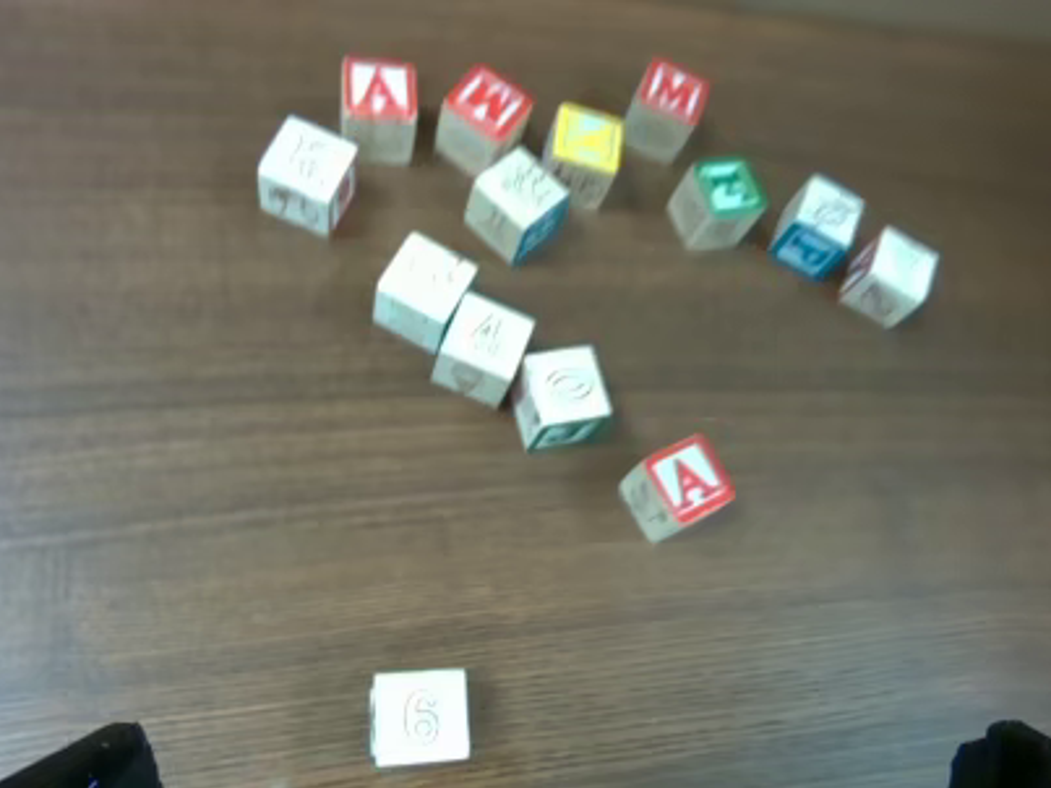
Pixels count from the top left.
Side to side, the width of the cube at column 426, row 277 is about 31 millimeters.
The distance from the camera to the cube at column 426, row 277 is 332 millimeters.
